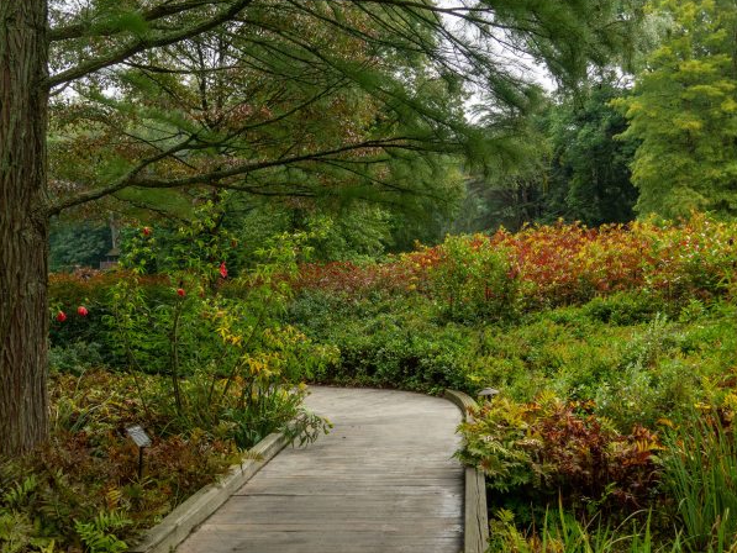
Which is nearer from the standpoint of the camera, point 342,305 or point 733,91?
point 342,305

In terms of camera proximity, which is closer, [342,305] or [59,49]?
[59,49]

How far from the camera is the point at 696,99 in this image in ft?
63.7

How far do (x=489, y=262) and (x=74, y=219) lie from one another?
6318 millimetres

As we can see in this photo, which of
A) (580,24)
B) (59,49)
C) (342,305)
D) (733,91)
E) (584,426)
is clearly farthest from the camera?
(733,91)

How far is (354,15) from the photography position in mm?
7269

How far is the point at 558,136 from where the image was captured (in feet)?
98.0

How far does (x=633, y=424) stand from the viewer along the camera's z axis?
4.92 metres

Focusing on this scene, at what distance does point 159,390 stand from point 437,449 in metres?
2.58

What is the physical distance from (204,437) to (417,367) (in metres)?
4.53

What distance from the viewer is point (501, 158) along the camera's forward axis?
403cm

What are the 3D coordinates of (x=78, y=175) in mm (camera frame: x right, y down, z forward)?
(-3957, -1374, 9332)

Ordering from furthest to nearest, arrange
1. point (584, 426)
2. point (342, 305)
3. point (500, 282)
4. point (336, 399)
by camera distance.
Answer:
point (342, 305) → point (500, 282) → point (336, 399) → point (584, 426)

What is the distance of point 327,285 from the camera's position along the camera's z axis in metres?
14.1

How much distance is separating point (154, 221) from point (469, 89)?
262cm

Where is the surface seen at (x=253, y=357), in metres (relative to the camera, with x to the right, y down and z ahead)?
(-1.00, 0.70, 5.95)

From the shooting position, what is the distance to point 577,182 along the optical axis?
29551 millimetres

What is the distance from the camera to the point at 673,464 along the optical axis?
390 centimetres

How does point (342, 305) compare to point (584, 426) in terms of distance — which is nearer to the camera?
point (584, 426)

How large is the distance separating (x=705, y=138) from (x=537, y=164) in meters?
17.2

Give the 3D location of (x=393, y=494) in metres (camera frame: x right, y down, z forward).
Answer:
(0.17, 1.51, 4.75)

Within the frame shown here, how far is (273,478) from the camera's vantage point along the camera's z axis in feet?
17.3

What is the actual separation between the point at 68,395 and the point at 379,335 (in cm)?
516
